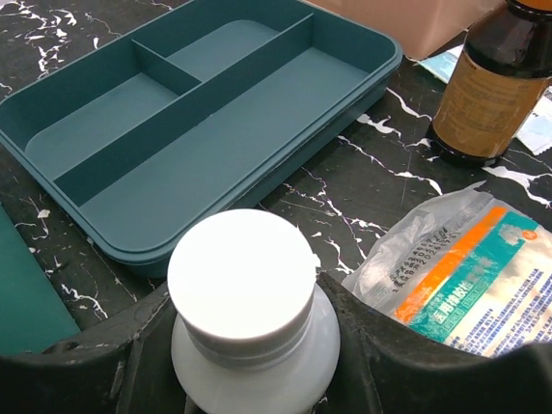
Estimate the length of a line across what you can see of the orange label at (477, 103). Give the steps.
True size ≈ 3.9 cm
Edge pixels: (446, 90), (522, 122)
Size in the image = sqrt((522 - 446)^2 + (122 - 90)^2) = 82 px
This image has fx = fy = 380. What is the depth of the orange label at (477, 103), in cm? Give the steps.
Depth = focal length * true size / size in the image = 380 * 3.9 / 82 = 18.1 cm
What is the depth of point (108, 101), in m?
0.257
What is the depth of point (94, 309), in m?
0.104
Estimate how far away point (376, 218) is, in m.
0.197
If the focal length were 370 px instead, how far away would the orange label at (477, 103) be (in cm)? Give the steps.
Depth = focal length * true size / size in the image = 370 * 3.9 / 82 = 17.6 cm
